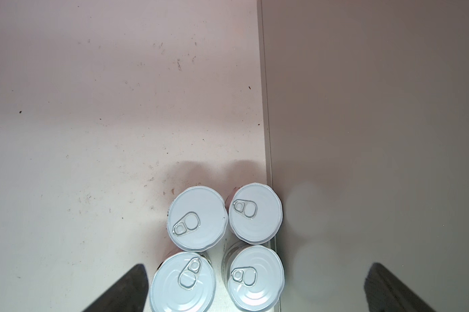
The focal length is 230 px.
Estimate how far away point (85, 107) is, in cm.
33.4
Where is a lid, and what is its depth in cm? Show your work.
Pixel: (196, 222)
Edges: (167, 218), (227, 218)
Size in the image = 227 − 167 = 60 px
Real size ≈ 7.3 cm
Distance from the camera = focal length × real size / size in the image = 230 × 7.3 / 60 = 28.0 cm
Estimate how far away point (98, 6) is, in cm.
37.5
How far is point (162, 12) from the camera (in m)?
0.403
